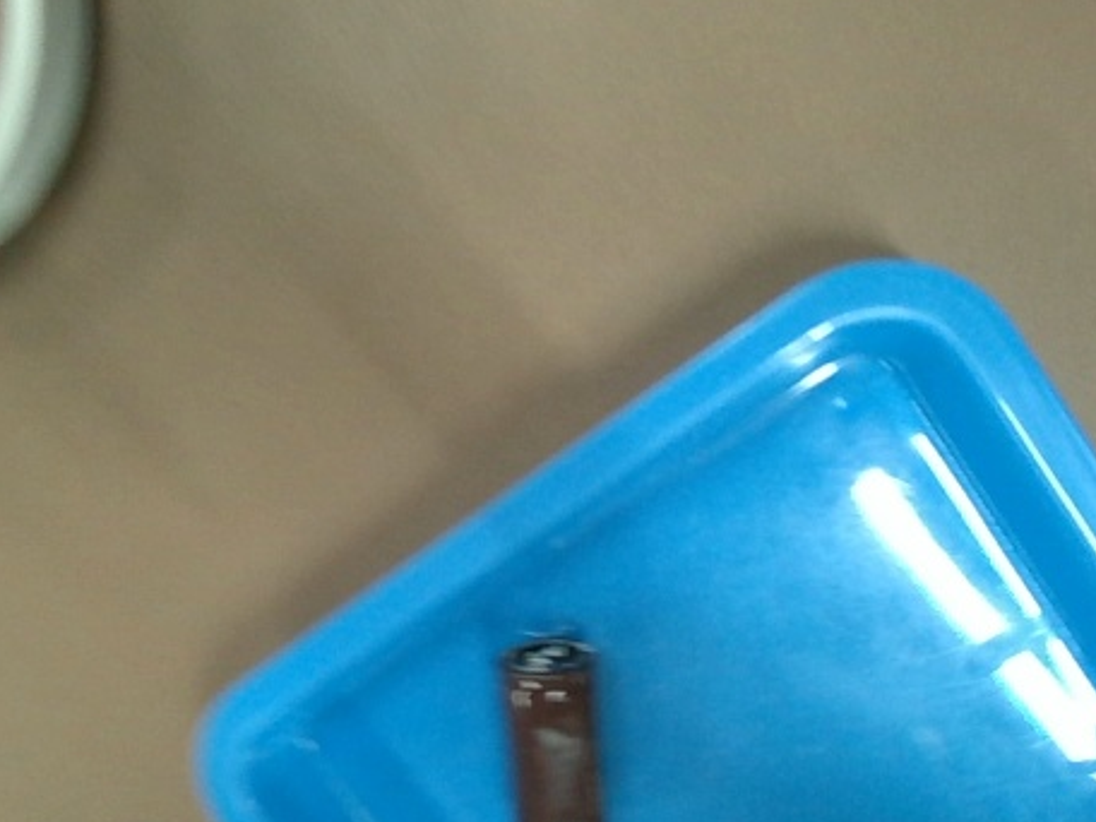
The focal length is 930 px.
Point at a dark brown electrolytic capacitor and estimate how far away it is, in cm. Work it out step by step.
Position in the image: (546, 676)
Edge pixels: (515, 753), (594, 748)
Apparent size = sqrt((594 - 515)^2 + (753 - 748)^2) = 79 px
Real size ≈ 2.3 cm
Distance from the camera = focal length * real size / apparent size = 930 * 2.3 / 79 = 27.1 cm
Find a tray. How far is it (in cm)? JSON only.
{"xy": [904, 652], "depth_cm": 27.0}
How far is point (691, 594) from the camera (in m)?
0.276
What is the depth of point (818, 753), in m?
0.281
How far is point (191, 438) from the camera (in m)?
0.291
